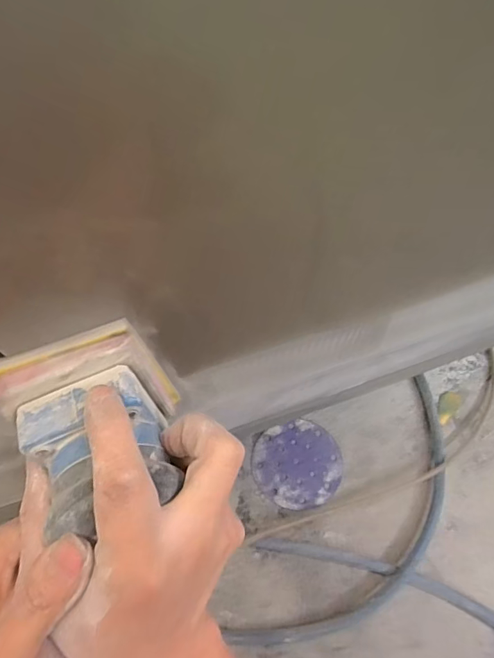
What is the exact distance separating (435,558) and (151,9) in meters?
0.822

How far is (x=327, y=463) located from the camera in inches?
28.30

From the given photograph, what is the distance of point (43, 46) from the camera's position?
49.5cm

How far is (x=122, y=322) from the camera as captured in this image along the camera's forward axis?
8.57 inches

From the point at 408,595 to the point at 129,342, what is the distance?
600 millimetres

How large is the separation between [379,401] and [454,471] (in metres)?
0.157

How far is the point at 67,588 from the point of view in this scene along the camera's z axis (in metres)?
0.186

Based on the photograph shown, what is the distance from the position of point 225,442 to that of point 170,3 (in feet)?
1.883

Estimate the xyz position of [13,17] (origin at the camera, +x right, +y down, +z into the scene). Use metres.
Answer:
(-0.243, -0.324, 0.463)

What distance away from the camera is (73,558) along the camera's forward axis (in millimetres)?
186

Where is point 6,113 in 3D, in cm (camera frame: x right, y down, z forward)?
(-26.3, -23.7, 48.8)

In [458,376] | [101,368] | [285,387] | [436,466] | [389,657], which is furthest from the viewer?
[458,376]

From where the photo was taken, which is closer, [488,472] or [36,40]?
[36,40]

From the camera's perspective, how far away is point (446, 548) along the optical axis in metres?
0.647

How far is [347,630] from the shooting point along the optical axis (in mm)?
600

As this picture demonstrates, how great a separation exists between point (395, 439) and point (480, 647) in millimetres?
287

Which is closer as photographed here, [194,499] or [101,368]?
[194,499]

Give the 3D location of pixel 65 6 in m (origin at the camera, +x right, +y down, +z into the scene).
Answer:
(-0.202, -0.359, 0.494)

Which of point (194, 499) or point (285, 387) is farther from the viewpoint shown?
point (285, 387)

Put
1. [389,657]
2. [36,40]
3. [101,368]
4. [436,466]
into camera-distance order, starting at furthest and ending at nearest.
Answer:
[436,466], [389,657], [36,40], [101,368]

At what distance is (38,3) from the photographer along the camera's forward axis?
47.5cm

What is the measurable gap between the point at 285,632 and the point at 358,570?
0.426 ft

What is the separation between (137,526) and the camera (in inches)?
7.00
